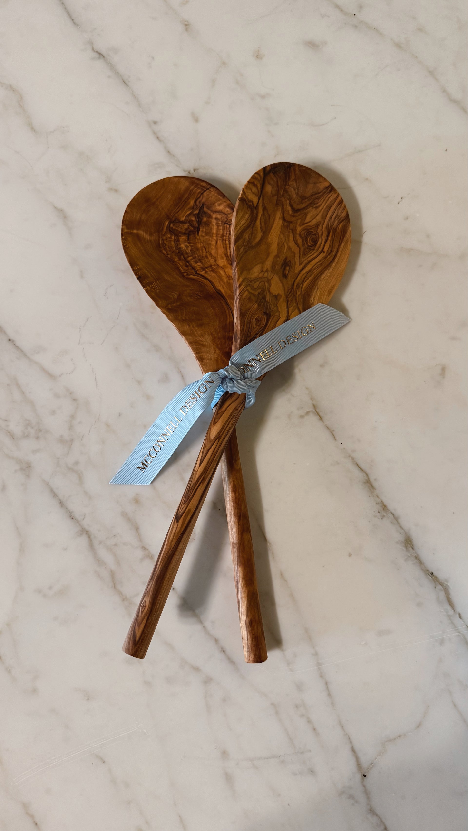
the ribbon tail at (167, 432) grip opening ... 2 cm
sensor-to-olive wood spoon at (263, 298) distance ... 41 cm
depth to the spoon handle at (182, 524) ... 37 cm
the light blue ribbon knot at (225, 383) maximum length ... 17 cm
